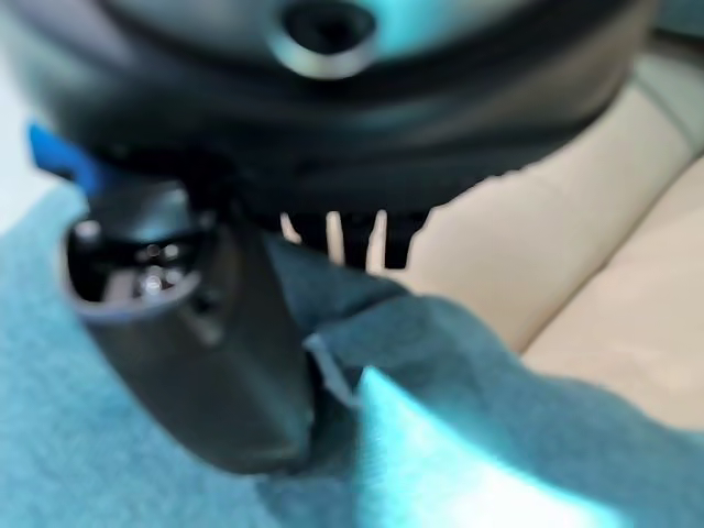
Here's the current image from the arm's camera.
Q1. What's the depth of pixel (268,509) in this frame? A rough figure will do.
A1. Approximately 9 cm.

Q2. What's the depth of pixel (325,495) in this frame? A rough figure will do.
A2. Approximately 8 cm.

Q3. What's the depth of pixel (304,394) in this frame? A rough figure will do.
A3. Approximately 8 cm.

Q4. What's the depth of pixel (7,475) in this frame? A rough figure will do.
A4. Approximately 8 cm.

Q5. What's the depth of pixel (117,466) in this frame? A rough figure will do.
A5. Approximately 9 cm.

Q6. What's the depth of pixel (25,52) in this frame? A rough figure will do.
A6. Approximately 4 cm.

